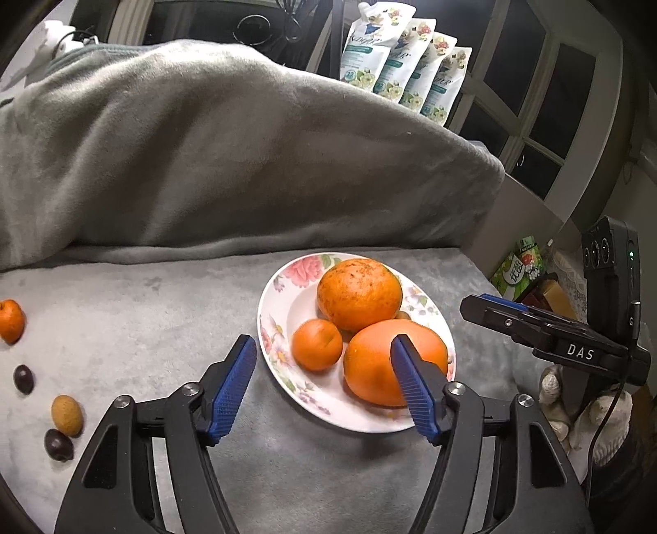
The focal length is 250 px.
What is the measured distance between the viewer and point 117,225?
19.0 centimetres

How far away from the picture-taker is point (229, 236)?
10.21 inches

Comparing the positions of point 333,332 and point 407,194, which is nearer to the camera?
point 333,332

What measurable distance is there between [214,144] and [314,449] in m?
0.250

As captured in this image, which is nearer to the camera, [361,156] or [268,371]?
[268,371]

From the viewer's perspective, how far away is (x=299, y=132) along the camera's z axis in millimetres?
200

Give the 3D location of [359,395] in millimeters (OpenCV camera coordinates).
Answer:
(25, 86, 162)

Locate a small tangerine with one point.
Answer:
(317, 344)

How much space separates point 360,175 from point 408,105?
29.4 cm

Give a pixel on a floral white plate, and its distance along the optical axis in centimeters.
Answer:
(283,303), 20.7 centimeters

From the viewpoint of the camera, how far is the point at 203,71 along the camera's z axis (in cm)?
13.6

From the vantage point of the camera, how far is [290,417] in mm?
157

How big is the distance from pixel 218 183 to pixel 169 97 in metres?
0.094

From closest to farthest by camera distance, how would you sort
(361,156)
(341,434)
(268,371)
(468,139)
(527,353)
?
(341,434) → (268,371) → (361,156) → (527,353) → (468,139)

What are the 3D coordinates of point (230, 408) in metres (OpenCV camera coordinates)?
(-0.035, 0.050, 0.079)

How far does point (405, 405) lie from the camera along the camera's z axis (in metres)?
0.156

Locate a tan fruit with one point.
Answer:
(67, 414)

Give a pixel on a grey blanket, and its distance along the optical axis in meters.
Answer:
(205, 163), 0.189 meters

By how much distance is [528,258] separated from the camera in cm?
57.4

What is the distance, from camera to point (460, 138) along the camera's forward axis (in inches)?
11.24

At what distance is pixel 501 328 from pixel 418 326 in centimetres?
6.1
